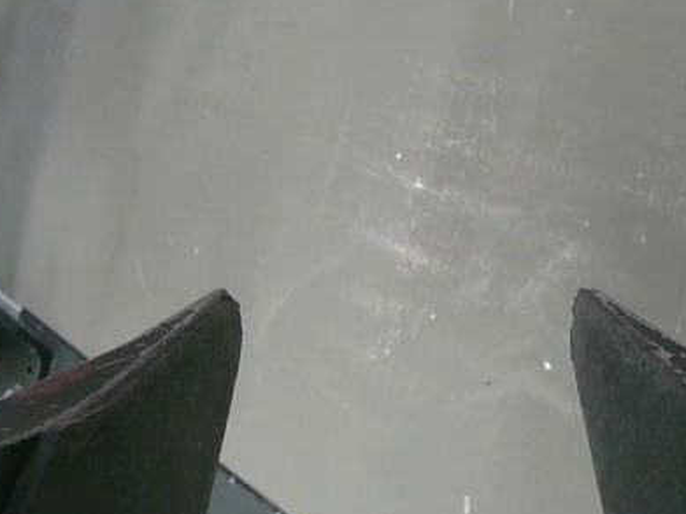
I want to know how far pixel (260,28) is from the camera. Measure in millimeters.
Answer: About 357 millimeters
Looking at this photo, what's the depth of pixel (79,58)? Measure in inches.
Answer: About 17.9 inches
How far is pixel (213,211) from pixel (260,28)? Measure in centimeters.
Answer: About 10.1 centimeters
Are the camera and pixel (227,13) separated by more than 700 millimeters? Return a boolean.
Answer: False
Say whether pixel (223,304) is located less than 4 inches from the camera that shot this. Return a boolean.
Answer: False
